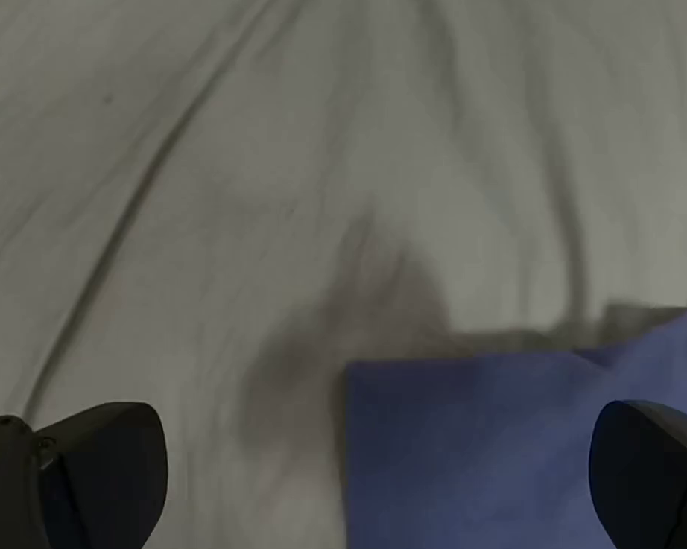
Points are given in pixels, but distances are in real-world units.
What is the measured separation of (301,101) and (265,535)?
15.1 centimetres

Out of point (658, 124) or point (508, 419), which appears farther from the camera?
point (658, 124)

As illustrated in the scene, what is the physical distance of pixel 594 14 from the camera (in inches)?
8.65

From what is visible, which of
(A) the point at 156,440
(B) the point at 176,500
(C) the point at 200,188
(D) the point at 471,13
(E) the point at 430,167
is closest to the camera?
(A) the point at 156,440

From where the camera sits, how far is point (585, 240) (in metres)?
0.166

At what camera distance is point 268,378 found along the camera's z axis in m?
0.127

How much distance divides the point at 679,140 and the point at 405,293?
0.734 feet

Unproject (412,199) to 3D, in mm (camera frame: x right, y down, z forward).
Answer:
(25, -28, 152)

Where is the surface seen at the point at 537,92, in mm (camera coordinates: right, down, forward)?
(97, -89, 183)

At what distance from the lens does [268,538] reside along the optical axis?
11.5cm

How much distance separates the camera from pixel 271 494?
11.9 centimetres

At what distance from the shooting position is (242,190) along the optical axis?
14.0cm

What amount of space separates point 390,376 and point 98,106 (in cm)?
14.3

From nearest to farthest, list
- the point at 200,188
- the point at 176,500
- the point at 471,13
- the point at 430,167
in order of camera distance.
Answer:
the point at 176,500 < the point at 200,188 < the point at 430,167 < the point at 471,13

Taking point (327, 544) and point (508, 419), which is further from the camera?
point (508, 419)

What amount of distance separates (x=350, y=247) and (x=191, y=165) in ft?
0.203

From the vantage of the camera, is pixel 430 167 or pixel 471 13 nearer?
pixel 430 167

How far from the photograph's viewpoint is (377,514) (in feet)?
0.403

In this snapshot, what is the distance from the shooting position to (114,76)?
0.456ft

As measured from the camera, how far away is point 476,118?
169mm

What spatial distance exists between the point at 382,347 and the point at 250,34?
13.5cm

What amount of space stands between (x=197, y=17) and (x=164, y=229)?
0.097 m

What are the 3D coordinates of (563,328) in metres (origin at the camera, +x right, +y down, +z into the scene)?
(0.086, 0.024, 0.153)
